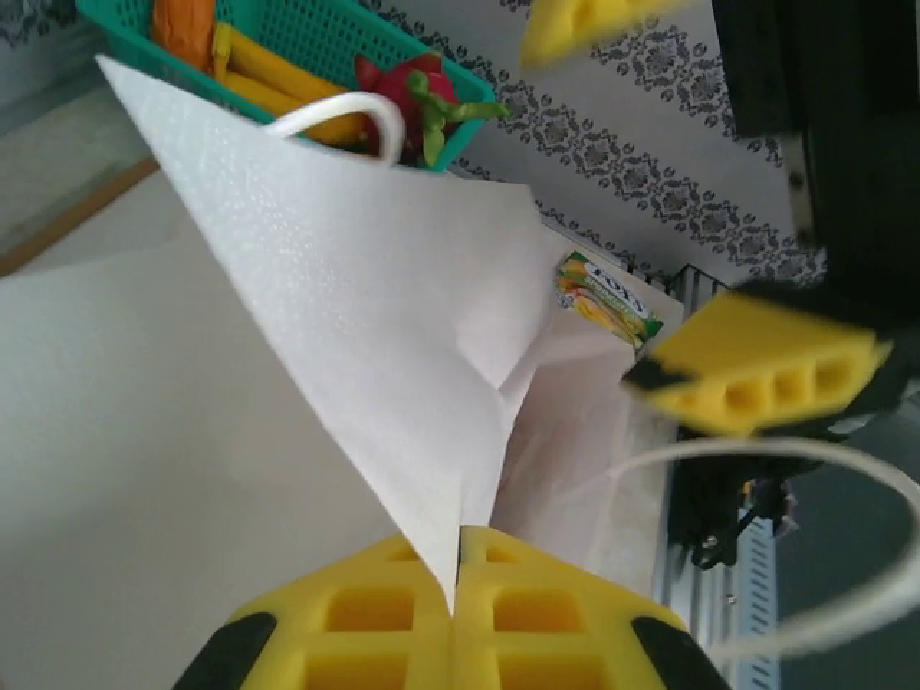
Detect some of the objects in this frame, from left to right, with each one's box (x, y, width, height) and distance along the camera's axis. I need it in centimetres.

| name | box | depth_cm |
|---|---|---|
| teal plastic basket | [76, 0, 418, 172] | 67.5 |
| yellow banana | [213, 23, 151, 124] | 59.2 |
| red dragon fruit | [355, 52, 155, 115] | 54.6 |
| green yellow snack packet | [556, 252, 107, 97] | 63.9 |

